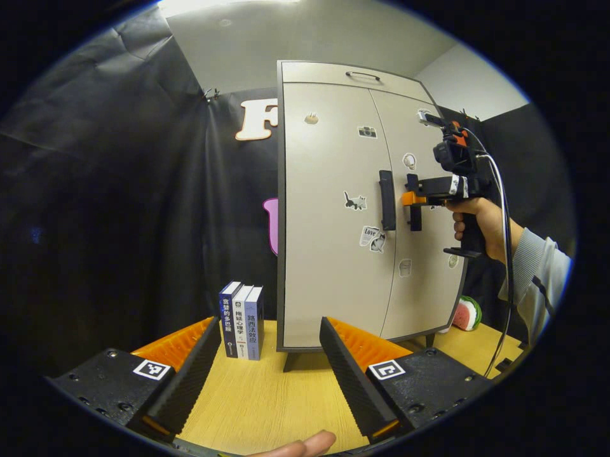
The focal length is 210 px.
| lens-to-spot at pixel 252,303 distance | 479 mm |
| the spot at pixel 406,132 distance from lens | 420 mm |
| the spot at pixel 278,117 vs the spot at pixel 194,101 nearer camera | the spot at pixel 278,117 |
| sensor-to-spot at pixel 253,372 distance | 421 mm |
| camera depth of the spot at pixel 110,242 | 290 mm |
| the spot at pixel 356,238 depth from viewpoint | 415 mm |
